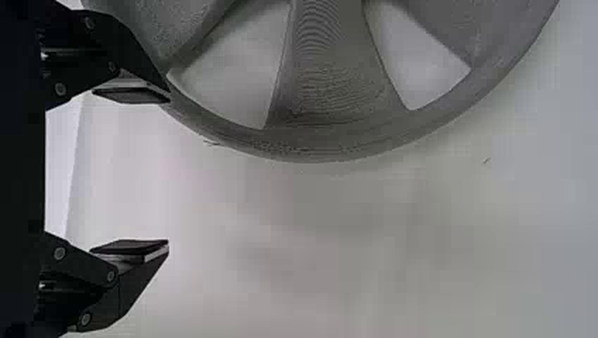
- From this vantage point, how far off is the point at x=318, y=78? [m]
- About 0.201 m.
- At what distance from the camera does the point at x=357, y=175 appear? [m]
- About 0.221 m.
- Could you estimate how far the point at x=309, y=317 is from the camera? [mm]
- About 229 mm.
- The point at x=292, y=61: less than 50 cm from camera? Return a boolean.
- True
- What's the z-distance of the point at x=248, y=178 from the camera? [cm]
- About 22.7 cm.
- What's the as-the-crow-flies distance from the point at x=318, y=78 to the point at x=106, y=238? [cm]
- About 20.3 cm.
